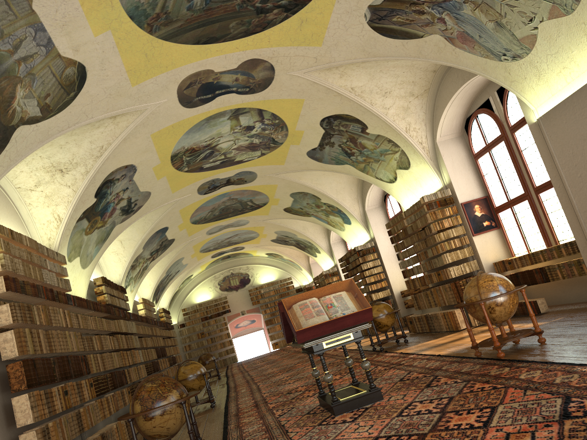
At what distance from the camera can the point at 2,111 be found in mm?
8260

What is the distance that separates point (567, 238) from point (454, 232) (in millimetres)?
2999

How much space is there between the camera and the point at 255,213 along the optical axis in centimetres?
2601

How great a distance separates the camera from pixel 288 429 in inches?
308

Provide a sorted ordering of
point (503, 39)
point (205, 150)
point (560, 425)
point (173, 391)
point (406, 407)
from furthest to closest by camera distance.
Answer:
point (205, 150) > point (503, 39) > point (173, 391) > point (406, 407) > point (560, 425)

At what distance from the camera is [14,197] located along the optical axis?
12.1 metres

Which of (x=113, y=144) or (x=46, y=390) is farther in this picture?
(x=113, y=144)

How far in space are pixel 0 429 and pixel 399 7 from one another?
10460 mm

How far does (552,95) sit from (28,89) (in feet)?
31.1

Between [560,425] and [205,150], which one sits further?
[205,150]

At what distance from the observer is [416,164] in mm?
15415

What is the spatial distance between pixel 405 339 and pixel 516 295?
669 cm

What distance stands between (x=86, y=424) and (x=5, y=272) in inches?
155

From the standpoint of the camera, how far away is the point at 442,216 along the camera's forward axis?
1423 cm

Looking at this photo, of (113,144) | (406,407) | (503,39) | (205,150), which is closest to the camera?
(406,407)

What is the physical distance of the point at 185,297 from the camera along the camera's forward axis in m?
38.0

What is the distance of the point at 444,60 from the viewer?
1099 cm

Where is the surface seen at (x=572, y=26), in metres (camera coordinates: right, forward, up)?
(4.69, 8.52, 3.42)

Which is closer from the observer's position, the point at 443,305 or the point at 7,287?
the point at 7,287

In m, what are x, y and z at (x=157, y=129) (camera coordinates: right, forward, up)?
(-3.50, 13.07, 2.58)

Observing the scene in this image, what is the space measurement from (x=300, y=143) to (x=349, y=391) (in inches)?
402

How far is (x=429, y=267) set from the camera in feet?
50.6

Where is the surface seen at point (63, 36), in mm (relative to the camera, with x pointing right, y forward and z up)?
(-3668, 8101, 3090)
